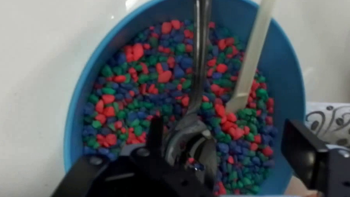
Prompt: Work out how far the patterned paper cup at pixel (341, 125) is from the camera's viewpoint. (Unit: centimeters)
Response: approx. 20.0 cm

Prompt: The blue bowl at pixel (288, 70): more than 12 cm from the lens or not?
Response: yes

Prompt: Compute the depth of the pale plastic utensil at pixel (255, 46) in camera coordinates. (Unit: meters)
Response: approx. 0.192 m

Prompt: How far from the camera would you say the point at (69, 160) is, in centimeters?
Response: approx. 13.6 cm

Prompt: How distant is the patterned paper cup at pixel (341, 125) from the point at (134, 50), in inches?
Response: approx. 5.9 in

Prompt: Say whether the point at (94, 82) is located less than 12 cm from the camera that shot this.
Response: no

